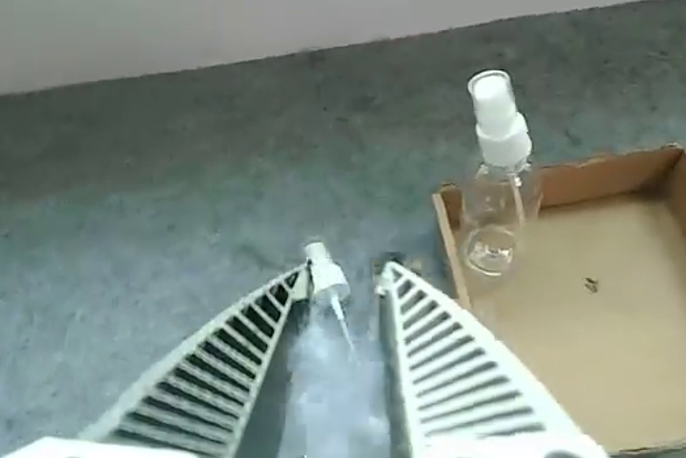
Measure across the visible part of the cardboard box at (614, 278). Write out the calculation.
Real span ≈ 16.4 cm
Edge pixels: (614, 155), (614, 450)
Apparent span = 450 - 155 = 295 px
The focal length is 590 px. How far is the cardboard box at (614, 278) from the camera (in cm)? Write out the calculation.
Depth = focal length · real span / apparent span = 590 · 16.4 / 295 = 32.8 cm
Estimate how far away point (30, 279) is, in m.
0.41
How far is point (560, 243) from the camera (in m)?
0.37
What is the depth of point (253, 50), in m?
0.49
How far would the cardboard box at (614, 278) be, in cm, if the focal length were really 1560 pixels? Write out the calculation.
Depth = focal length · real span / apparent span = 1560 · 16.4 / 295 = 86.7 cm
